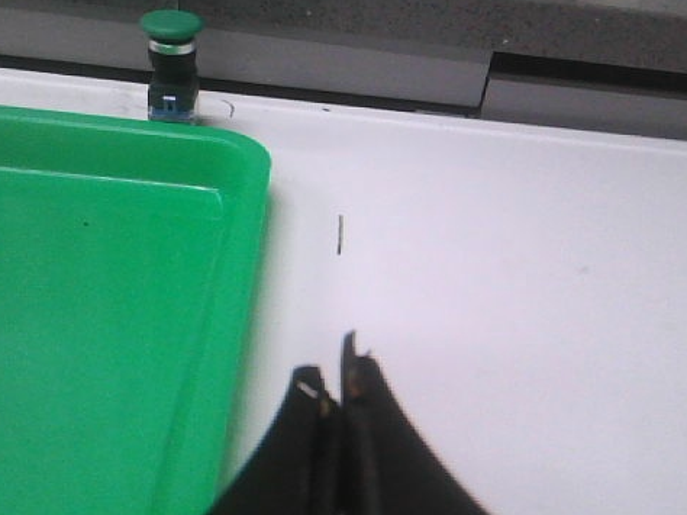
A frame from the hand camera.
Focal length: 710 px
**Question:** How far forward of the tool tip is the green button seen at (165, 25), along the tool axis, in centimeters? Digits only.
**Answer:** 34.3

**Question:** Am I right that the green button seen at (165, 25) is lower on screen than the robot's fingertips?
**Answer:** No.

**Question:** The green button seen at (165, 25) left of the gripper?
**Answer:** Yes.

